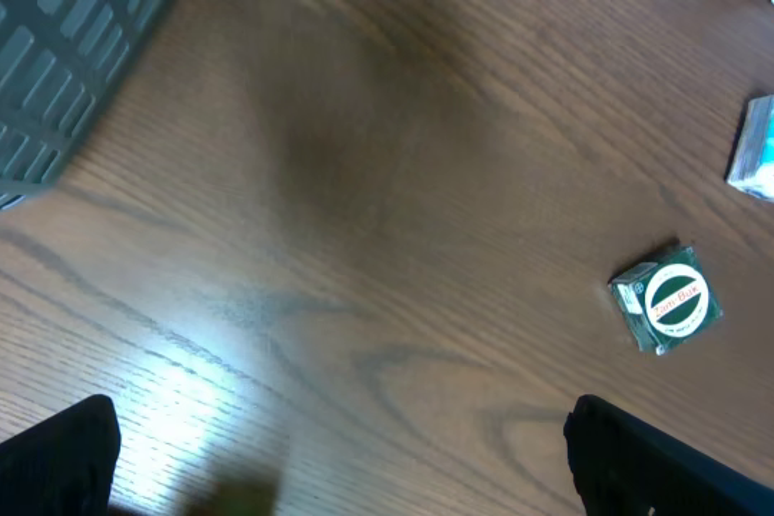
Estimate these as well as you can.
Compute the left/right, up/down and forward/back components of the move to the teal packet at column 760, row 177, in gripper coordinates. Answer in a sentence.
Using the gripper's own axes, the move from the fingertips to the teal packet at column 760, row 177 is 32.7 cm right, 2.8 cm down and 27.9 cm forward.

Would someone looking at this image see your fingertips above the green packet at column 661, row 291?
No.

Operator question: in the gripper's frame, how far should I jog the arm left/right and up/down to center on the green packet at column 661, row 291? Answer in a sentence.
The sideways and vertical offset from the gripper's axis to the green packet at column 661, row 291 is 24.5 cm right and 10.4 cm down.

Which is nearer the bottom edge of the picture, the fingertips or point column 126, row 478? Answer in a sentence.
Point column 126, row 478 is nearer the bottom of the picture than the fingertips.

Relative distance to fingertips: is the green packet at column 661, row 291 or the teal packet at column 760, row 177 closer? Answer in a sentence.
Given the green packet at column 661, row 291 and the teal packet at column 760, row 177, the closer one to the gripper is the green packet.

